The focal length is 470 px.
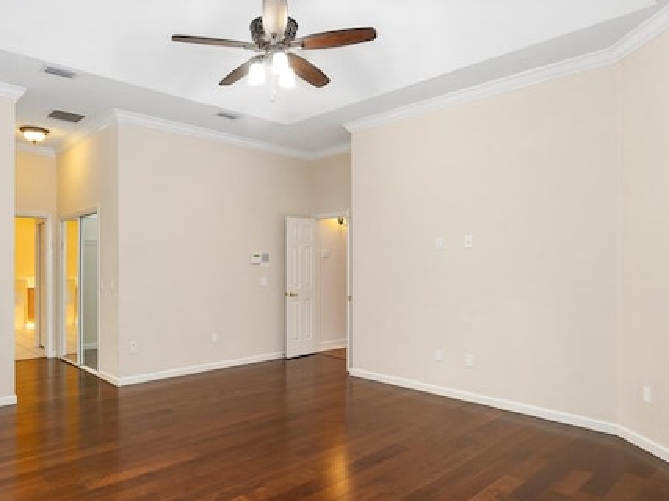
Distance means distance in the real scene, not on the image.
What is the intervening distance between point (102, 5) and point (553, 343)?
16.0 feet

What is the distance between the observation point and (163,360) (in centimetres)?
546

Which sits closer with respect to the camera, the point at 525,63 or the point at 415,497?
the point at 415,497

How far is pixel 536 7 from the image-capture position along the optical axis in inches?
156

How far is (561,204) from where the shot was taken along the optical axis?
14.5 feet

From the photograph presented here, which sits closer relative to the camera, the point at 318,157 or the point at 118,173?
the point at 118,173

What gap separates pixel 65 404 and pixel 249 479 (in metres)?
2.57

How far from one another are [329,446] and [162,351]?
282 cm

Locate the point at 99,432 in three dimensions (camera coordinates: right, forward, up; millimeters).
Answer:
(-1958, 3628, -1521)

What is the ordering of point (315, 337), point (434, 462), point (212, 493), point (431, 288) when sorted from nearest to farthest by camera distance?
point (212, 493) → point (434, 462) → point (431, 288) → point (315, 337)

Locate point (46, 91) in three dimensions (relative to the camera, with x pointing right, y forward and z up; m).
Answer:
(-2.95, 4.49, 1.63)

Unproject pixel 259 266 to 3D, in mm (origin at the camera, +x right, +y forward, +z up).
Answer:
(-1106, 6653, -242)

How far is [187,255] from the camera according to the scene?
5.77 meters

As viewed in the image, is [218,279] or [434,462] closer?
[434,462]

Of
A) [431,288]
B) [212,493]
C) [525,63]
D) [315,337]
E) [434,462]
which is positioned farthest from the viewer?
[315,337]

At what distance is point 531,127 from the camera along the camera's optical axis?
461cm

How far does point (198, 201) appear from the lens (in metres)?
5.93

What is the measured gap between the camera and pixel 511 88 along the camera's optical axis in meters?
4.74

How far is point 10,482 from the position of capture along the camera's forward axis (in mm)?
2704

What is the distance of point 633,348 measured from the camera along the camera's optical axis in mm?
3976

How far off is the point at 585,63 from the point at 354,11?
6.51 feet

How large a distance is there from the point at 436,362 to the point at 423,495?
2367mm

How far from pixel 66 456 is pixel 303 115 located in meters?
4.34
